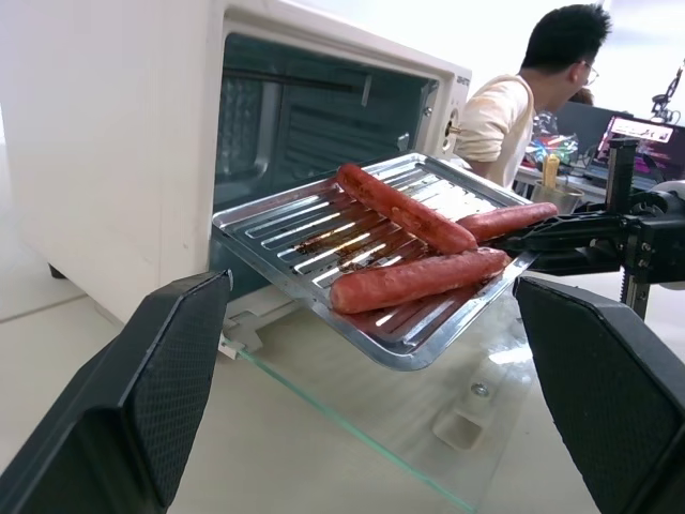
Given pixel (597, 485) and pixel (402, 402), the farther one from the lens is pixel (402, 402).
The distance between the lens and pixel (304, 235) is twenty-four centimetres.
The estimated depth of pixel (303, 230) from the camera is twenty-five centimetres.
